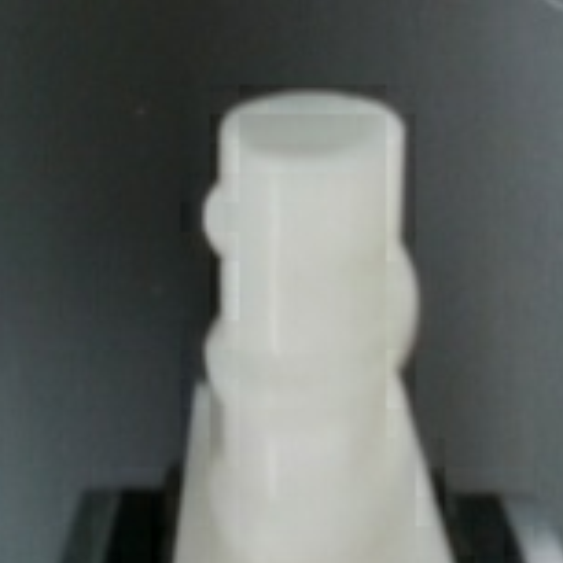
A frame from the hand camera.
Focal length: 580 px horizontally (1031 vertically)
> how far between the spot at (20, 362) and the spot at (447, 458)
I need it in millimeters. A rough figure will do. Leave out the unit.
80
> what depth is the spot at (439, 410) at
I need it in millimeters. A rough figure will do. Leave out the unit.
111
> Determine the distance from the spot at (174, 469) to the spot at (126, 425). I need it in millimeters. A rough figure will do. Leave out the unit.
10
